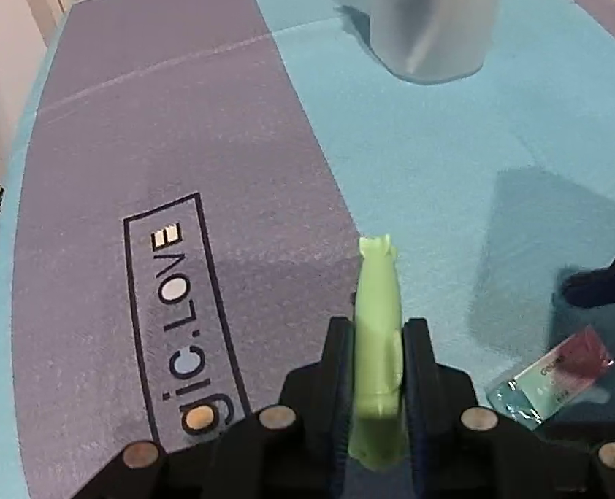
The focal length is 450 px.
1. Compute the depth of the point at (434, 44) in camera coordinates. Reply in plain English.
The point at (434, 44) is at a depth of 0.211 meters.
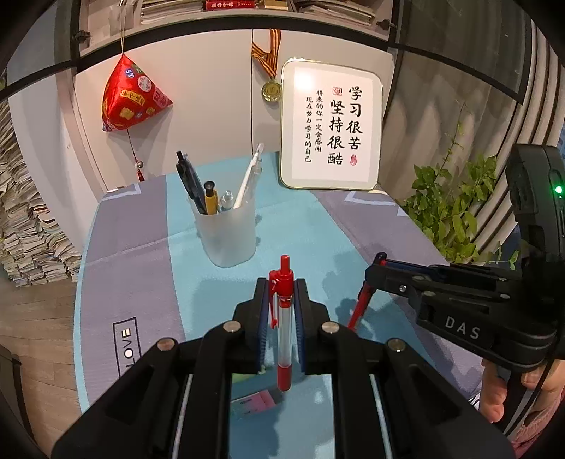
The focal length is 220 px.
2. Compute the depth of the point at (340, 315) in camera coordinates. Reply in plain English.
The point at (340, 315) is at a depth of 0.233 meters.
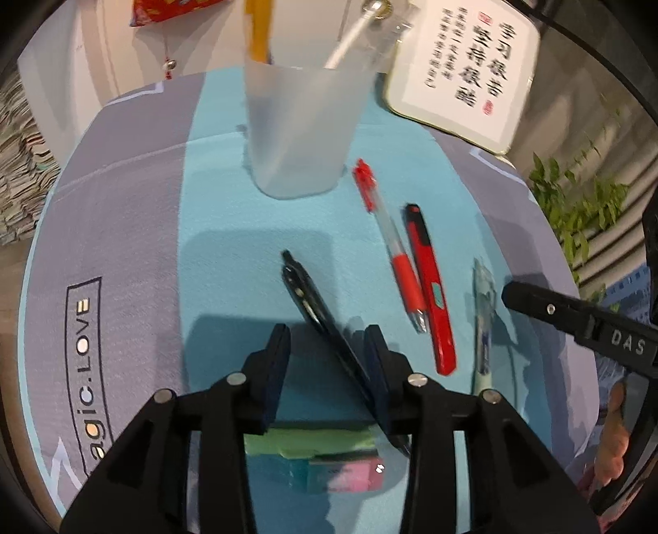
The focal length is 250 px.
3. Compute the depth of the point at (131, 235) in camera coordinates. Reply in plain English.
The point at (131, 235) is at a depth of 0.132 meters.
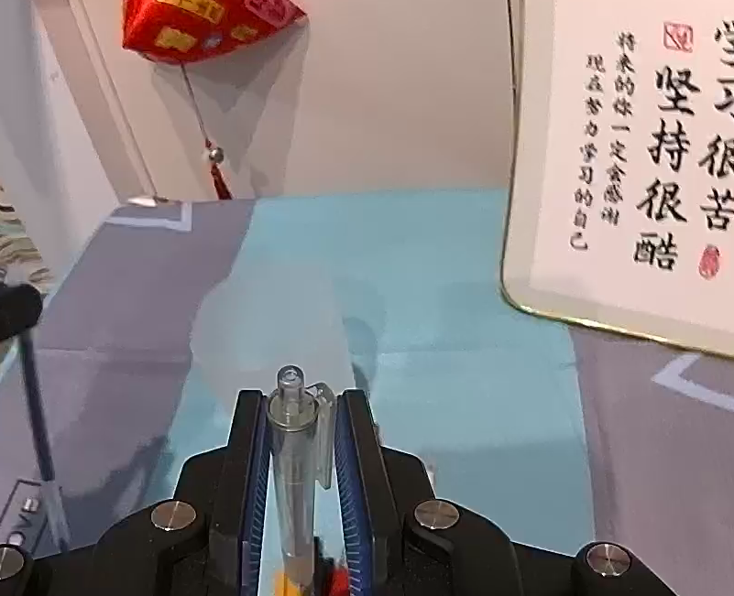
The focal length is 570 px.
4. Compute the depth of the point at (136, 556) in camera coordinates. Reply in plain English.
The point at (136, 556) is at a depth of 0.068 meters.
